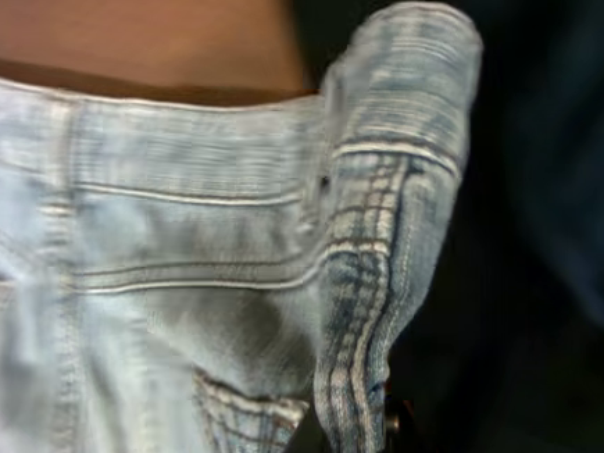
Within 2 inches, is the end effector aimed at the waistband at (404, 91)?
Options: No | Yes

No

Please estimate how far the waistband at (404, 91) lies ahead of the gripper tips along its pointing axis.
Options: 3.6 inches | 1.7 inches

1.7 inches

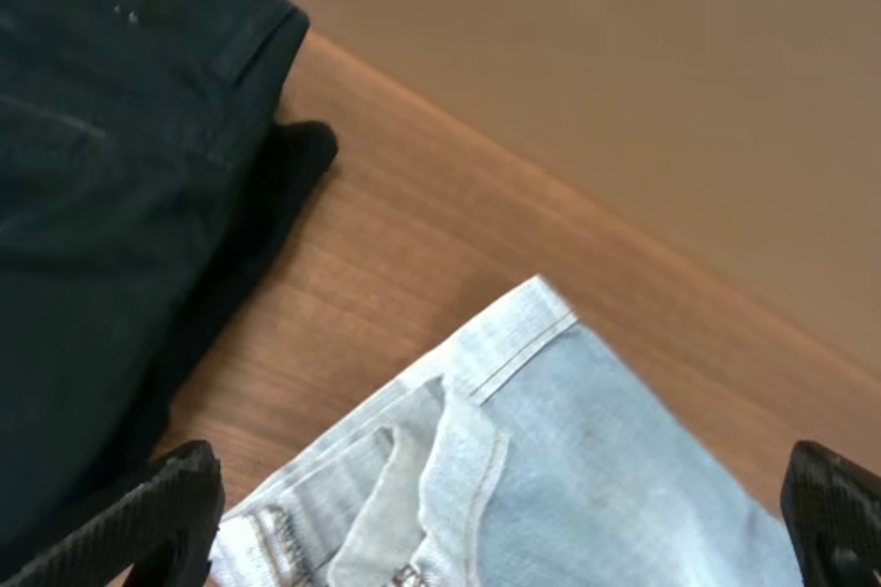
Please estimate how far the black garment at (58, 160) lies ahead of the gripper tips along its pointing axis.
Options: 4.7 inches | 6.7 inches

4.7 inches

